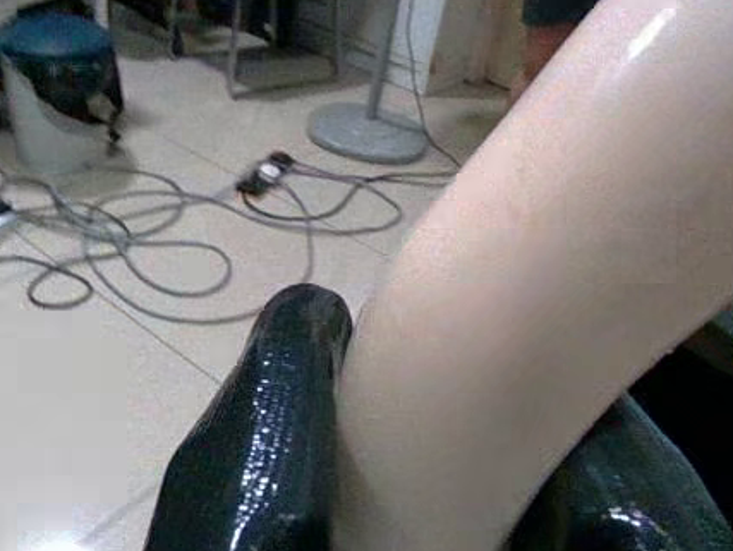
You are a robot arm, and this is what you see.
For this image, determine the depth of the dustpan handle at (570, 237). Answer in centimeters. Round it.
6 cm.
Out of the point at (184, 354) and the point at (397, 321), which one is the farther away?
The point at (184, 354).
From this vantage point, how far off is the point at (169, 339)? Answer in centimeters. Round it.
110 cm.
Report the depth value at the point at (601, 366). Answer in centimeters. Round it.
6 cm.
